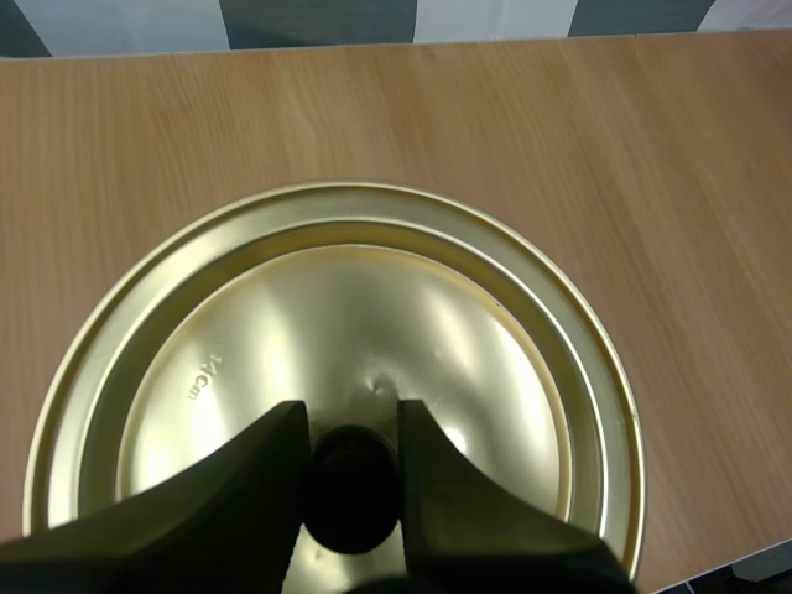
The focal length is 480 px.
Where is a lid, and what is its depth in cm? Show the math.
Pixel: (348, 297)
Edges: (71, 347), (629, 388)
Apparent span = sqrt((629 - 71)**2 + (388 - 347)**2) = 560 px
Physical span ~ 16.8 cm
Depth = focal length * physical span / apparent span = 480 * 16.8 / 560 = 14.4 cm
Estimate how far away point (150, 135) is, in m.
0.342
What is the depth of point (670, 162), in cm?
42.6
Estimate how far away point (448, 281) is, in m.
0.163
